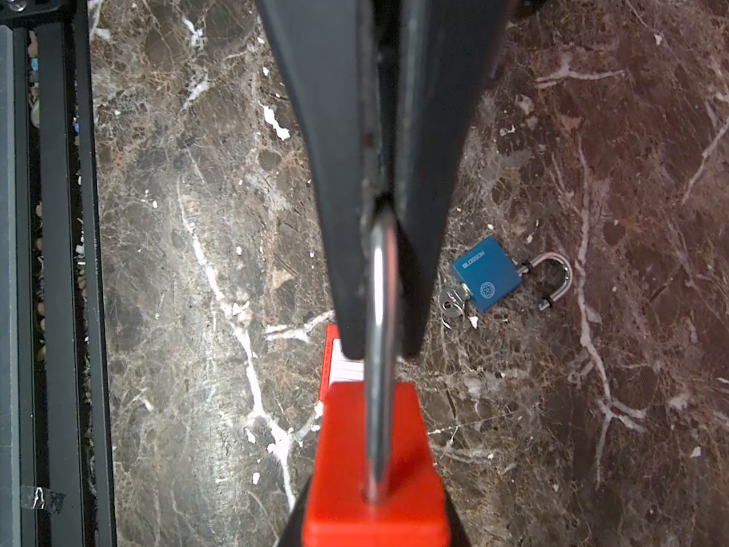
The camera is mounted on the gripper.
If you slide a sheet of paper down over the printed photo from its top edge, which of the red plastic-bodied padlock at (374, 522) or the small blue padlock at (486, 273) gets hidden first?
The small blue padlock
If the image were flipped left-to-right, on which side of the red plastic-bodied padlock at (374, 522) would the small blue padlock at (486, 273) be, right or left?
Left
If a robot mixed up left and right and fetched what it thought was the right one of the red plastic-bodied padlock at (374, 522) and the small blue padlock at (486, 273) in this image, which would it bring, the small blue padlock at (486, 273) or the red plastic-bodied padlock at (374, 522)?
The red plastic-bodied padlock
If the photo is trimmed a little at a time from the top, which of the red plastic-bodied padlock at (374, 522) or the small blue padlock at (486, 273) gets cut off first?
The small blue padlock
